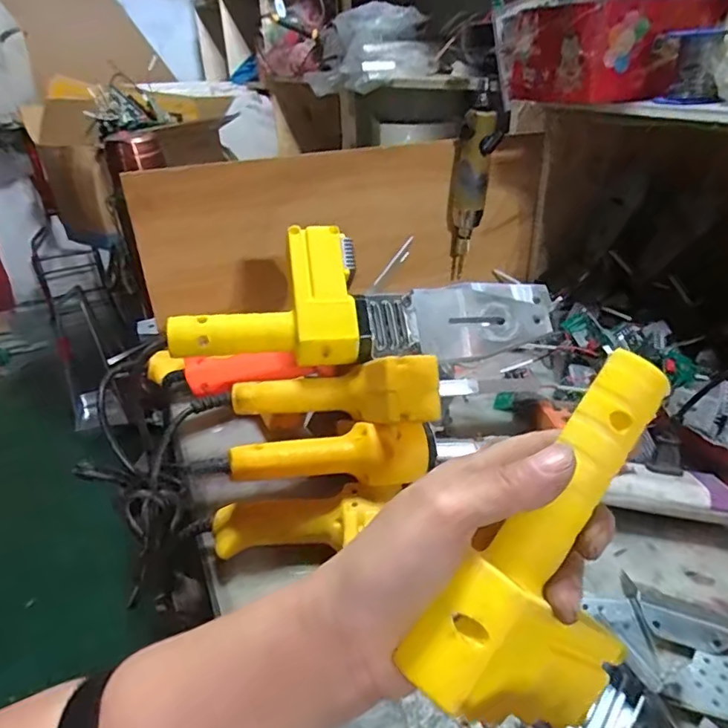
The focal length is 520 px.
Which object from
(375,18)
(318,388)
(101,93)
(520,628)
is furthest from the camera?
(101,93)

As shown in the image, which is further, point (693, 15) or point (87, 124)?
point (87, 124)

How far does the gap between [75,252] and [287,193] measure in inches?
90.24

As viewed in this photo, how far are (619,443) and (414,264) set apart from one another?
1.834 feet

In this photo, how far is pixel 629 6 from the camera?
1.627 feet

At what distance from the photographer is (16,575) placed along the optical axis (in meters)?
1.417

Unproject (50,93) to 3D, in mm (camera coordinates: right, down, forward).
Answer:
(-646, -559, 1075)

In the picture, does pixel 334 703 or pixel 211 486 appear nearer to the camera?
pixel 334 703

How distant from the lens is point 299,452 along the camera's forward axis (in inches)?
15.71

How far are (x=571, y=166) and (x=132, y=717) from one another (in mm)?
774

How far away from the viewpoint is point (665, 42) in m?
0.525

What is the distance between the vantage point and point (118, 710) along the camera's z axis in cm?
20.6

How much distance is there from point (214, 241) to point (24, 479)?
4.595 ft

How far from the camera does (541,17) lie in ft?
1.764

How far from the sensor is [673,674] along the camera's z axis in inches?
12.86

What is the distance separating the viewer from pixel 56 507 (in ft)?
4.978

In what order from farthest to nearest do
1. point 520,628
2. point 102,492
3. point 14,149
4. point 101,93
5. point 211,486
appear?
point 14,149
point 102,492
point 101,93
point 211,486
point 520,628

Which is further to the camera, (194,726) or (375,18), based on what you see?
(375,18)

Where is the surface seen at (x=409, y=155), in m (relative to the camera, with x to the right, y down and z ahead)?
(0.056, -0.257, 0.643)

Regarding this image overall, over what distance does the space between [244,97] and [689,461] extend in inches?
60.01

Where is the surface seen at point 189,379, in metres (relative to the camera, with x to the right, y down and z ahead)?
(-0.156, 0.014, 0.467)

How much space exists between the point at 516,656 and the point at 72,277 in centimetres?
283.7

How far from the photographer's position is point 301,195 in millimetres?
606
